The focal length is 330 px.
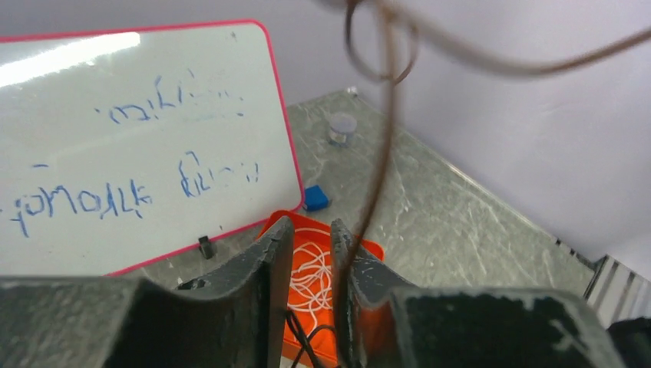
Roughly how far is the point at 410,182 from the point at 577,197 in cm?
32.4

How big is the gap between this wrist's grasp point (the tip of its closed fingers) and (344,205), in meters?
0.478

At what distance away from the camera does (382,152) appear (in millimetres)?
729

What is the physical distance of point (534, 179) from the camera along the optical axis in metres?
0.695

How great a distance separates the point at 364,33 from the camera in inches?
32.69

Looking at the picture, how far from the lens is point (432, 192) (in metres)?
0.694

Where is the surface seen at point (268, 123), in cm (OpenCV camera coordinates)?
(-8.6, -9.7, 50.7)

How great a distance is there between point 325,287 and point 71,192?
0.354 metres

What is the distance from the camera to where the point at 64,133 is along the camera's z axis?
38.9 centimetres

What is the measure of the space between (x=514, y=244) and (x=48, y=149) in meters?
0.750

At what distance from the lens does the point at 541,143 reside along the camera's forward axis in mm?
655

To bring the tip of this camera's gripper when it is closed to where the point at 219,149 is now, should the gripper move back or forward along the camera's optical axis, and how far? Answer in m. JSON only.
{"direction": "forward", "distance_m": 0.328}

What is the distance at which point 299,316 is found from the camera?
0.460 metres

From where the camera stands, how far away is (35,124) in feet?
1.231

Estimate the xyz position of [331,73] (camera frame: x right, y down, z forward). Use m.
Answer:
(0.017, -0.288, 0.849)

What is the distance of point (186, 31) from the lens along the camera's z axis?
1.437ft

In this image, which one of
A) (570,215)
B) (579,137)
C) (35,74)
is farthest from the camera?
(570,215)

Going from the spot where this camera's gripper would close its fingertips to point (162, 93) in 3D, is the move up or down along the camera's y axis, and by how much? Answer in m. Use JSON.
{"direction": "up", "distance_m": 0.139}

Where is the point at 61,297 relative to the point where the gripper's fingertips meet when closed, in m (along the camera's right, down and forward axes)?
(-0.021, -0.006, -0.116)

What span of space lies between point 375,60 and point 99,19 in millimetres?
619

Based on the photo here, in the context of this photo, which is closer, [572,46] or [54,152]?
[54,152]

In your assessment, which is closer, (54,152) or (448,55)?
(54,152)

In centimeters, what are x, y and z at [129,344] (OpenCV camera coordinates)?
(-1.8, 1.5, 3.1)

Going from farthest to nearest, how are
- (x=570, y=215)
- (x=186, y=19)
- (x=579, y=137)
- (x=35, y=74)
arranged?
(x=570, y=215), (x=579, y=137), (x=186, y=19), (x=35, y=74)

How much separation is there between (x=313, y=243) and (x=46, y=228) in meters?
0.346

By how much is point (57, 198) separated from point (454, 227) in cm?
62.3

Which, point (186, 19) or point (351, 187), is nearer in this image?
point (186, 19)
